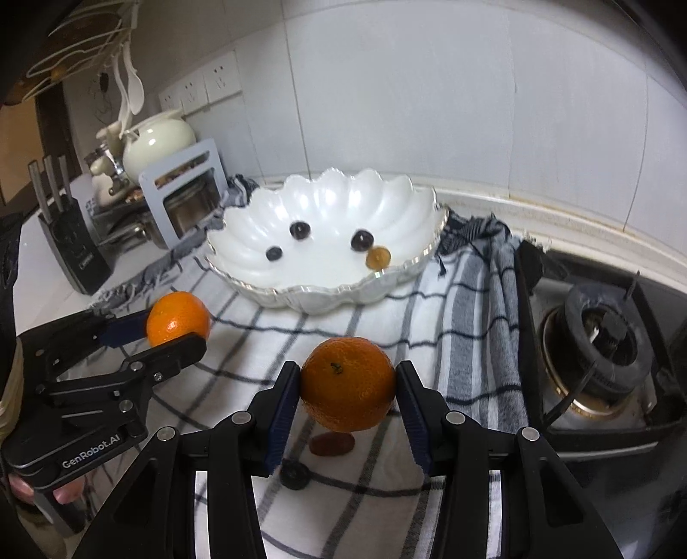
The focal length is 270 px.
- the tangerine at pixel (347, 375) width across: 4.2 cm.
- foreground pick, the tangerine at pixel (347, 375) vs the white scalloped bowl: The tangerine.
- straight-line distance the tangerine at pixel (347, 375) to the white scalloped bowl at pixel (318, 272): 21.6 cm.
